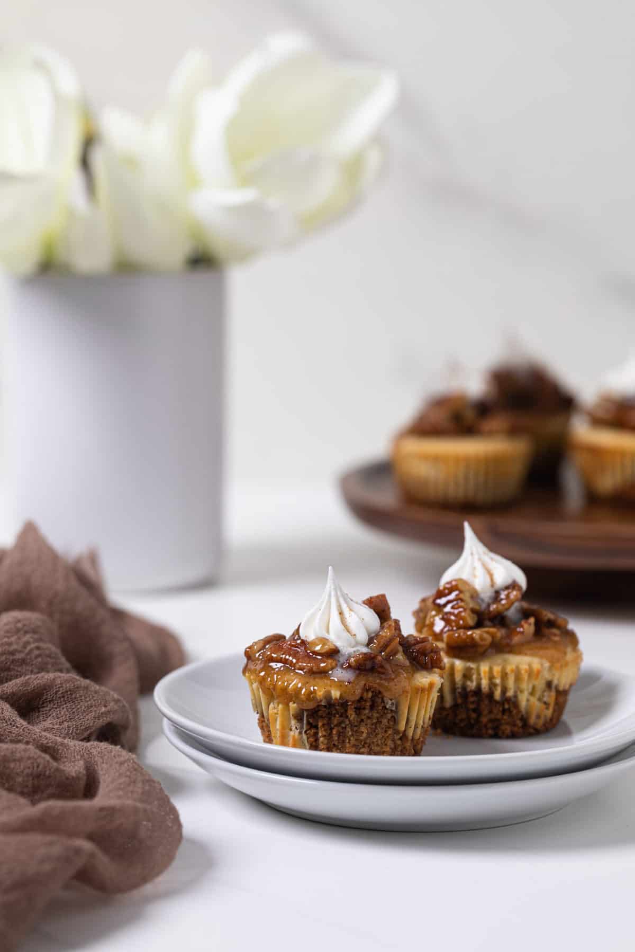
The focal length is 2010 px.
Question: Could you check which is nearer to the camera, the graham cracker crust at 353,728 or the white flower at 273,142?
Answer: the graham cracker crust

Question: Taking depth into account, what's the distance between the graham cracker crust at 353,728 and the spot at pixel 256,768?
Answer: roughly 1.4 inches

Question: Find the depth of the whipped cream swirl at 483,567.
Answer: roughly 28.3 inches

